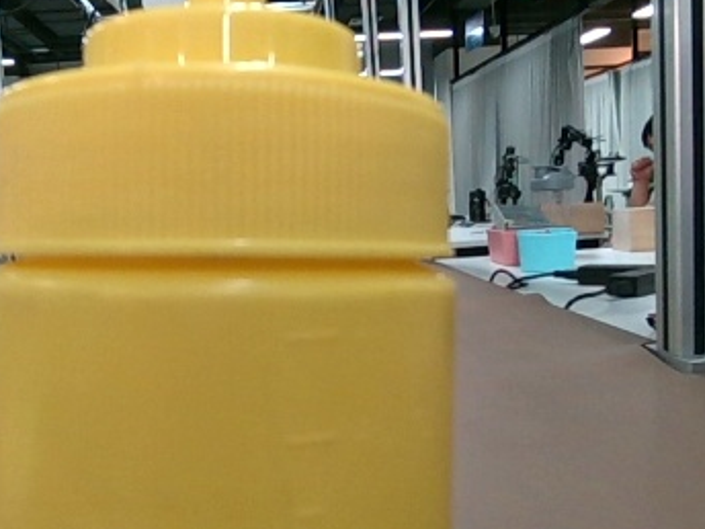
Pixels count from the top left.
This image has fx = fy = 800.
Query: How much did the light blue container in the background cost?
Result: I can't tell its price from the photo.
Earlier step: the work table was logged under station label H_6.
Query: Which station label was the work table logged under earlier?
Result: The work table was logged under station label H_6.
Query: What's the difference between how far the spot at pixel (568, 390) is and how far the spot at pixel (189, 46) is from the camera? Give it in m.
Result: 0.537
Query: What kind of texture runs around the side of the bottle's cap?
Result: Fine vertical ridges
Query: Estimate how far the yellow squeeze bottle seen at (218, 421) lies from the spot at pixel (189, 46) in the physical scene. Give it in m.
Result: 0.041
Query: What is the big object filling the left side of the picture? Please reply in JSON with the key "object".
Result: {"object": "yellow plastic bottle"}
